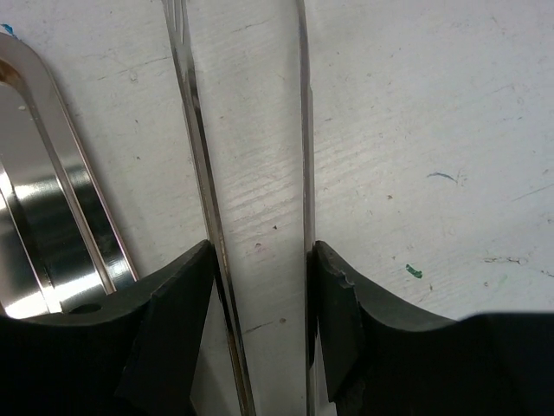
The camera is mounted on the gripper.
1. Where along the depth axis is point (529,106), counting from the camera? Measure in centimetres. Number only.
15.6
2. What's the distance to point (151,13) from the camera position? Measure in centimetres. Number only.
16.2
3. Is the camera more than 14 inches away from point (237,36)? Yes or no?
no
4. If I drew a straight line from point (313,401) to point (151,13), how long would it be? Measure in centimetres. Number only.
19.5
